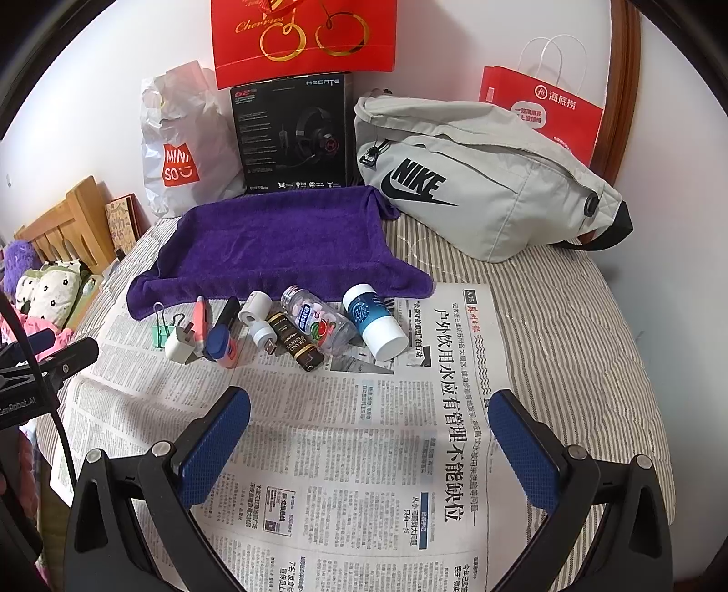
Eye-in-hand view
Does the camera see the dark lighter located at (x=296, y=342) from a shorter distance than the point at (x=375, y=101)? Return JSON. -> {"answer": true}
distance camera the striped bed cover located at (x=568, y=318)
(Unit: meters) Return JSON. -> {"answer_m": 0.299}
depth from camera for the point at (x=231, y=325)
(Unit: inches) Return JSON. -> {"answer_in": 11.0}
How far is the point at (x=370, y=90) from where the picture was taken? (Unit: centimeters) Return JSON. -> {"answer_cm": 39.1}
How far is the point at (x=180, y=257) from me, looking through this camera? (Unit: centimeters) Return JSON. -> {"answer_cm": 35.8}
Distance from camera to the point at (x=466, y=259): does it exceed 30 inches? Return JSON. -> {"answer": false}
